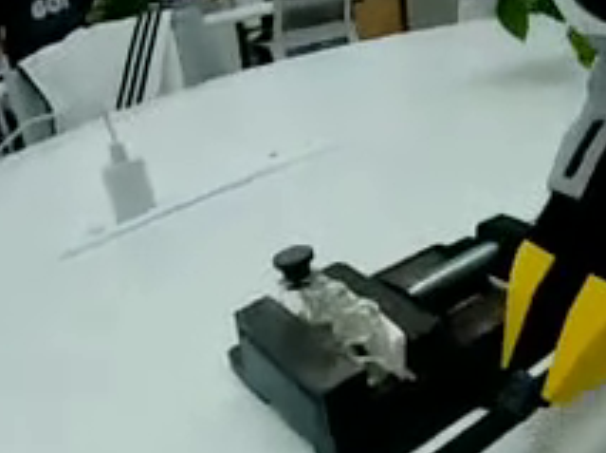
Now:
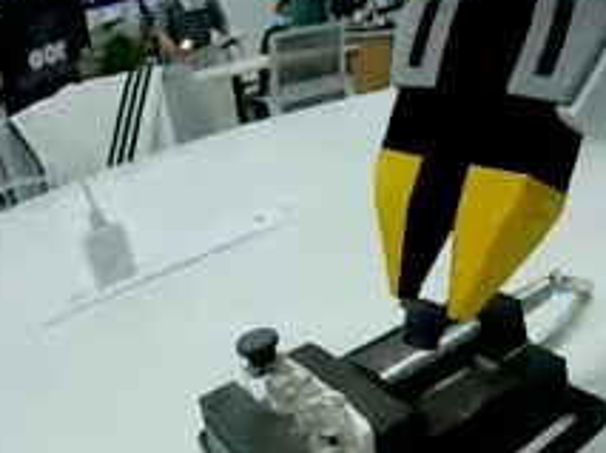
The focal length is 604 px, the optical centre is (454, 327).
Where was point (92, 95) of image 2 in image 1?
[101, 38]
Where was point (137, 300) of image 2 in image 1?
[158, 232]
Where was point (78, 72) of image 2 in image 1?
[83, 19]
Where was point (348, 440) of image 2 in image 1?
[379, 348]
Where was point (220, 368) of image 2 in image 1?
[250, 288]
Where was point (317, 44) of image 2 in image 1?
out of view
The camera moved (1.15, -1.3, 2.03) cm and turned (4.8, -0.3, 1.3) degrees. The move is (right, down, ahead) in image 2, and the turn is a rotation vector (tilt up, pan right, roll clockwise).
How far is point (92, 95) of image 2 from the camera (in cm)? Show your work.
In image 1: (101, 38)
Lens distortion: too large to triangulate
Estimated depth ~ 96.0 cm
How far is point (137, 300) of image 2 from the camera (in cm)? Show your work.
In image 1: (158, 232)
Lens distortion: too large to triangulate
Estimated depth ~ 43.7 cm
